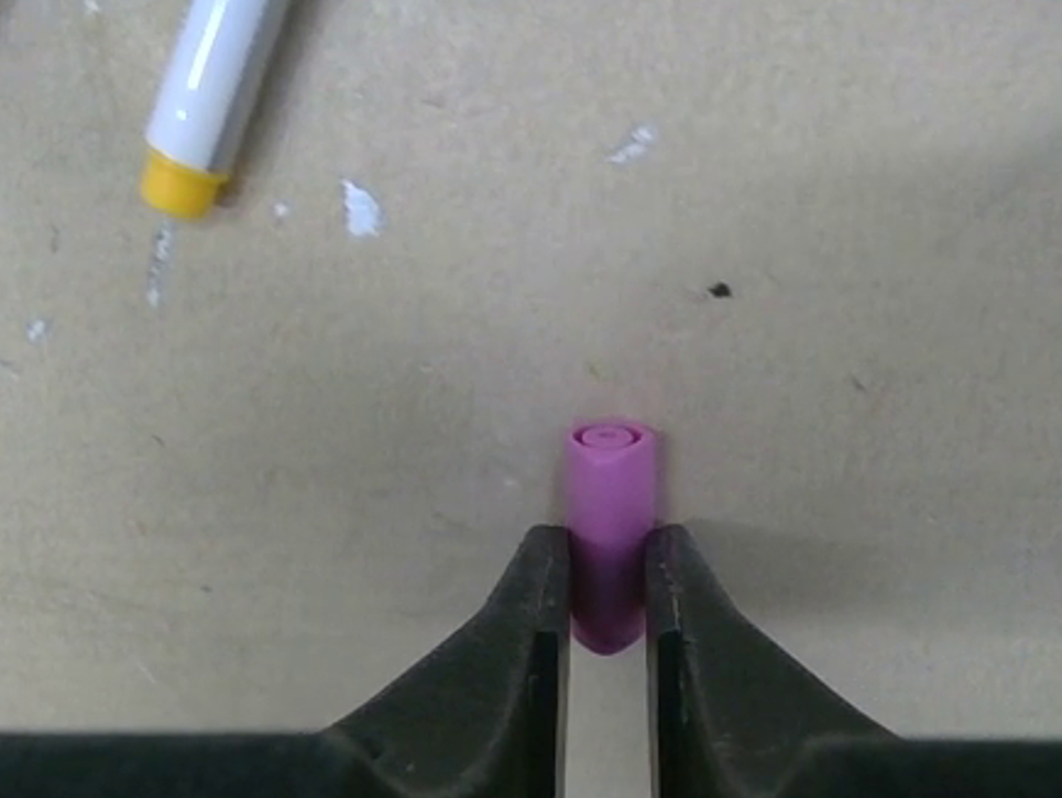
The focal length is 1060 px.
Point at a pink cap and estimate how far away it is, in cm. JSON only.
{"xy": [612, 446], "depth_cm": 14.1}
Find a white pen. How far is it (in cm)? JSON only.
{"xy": [194, 99], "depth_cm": 12.6}
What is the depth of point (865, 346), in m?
0.138
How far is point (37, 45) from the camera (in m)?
0.135
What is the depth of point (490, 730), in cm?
7.8
